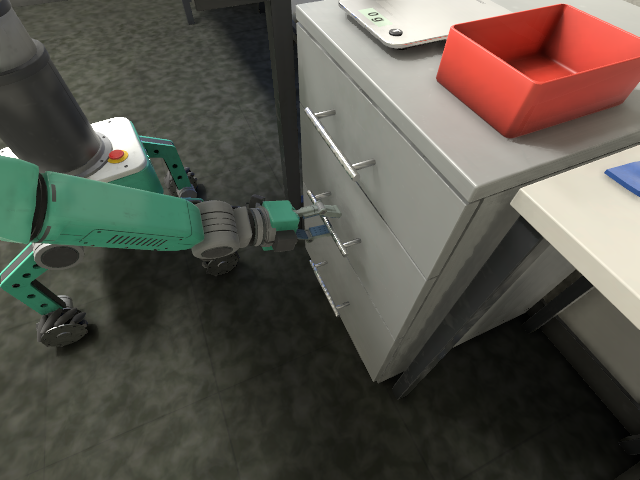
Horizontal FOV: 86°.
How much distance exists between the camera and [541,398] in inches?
34.30

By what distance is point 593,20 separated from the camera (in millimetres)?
384

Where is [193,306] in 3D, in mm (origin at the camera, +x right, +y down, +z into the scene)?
(-376, 198, 1012)

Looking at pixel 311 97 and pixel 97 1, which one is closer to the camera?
pixel 311 97

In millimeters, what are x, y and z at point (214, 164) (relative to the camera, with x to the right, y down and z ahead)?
(-429, -307, 1385)

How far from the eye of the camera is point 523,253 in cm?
33.8

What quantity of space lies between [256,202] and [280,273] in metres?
0.489

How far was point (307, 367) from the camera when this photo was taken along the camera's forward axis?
911mm

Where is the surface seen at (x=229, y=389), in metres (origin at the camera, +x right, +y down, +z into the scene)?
(-0.233, 0.385, 0.876)

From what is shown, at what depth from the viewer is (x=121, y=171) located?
77.8 cm

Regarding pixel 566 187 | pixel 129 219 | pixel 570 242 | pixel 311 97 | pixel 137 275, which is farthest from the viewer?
pixel 137 275

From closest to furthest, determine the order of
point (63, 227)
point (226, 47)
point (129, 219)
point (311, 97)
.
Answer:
point (63, 227), point (129, 219), point (311, 97), point (226, 47)

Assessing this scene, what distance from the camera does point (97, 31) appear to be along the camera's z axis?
209.2cm

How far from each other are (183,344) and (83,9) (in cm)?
257.6

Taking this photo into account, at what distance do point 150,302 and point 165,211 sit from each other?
697 millimetres

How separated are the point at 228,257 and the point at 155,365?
346mm

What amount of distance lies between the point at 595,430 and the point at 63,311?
1.384 meters

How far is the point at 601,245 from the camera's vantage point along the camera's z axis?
268 mm

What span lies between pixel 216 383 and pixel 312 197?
1.852ft

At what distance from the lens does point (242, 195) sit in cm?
128.4

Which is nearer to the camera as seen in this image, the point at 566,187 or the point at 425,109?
the point at 566,187

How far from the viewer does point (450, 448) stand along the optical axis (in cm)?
80.4
